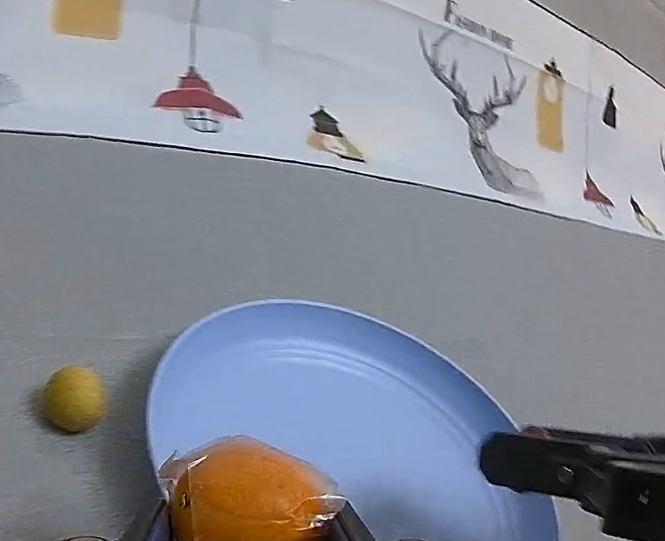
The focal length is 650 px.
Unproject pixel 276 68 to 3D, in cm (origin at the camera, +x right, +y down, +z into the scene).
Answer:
(-5.0, -19.7, 60.6)

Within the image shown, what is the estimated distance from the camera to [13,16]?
1.517 ft

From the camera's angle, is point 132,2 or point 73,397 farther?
point 132,2

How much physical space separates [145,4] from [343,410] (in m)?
0.410

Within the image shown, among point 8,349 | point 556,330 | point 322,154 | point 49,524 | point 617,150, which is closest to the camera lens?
point 49,524

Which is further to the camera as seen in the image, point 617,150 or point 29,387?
point 617,150

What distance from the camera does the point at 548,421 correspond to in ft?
1.317

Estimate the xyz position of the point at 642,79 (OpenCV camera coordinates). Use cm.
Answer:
(53.9, -34.1, 99.6)

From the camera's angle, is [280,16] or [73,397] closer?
[73,397]

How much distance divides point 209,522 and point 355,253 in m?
0.350

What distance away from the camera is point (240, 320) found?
1.023ft

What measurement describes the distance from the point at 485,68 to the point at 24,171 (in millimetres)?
585

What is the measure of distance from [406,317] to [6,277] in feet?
0.823

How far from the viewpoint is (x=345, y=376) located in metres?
0.339

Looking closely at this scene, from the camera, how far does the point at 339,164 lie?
0.590 meters

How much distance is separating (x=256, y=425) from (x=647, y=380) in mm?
396

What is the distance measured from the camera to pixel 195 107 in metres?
0.536

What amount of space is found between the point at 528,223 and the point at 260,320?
0.467 meters

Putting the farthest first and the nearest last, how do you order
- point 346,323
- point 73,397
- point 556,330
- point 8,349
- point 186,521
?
point 556,330 > point 346,323 > point 8,349 > point 73,397 > point 186,521

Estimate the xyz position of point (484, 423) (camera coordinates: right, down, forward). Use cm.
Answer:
(8.4, 8.0, 33.8)

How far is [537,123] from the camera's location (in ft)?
2.755

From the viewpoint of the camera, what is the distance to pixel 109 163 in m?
0.433

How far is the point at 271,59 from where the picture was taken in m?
0.602
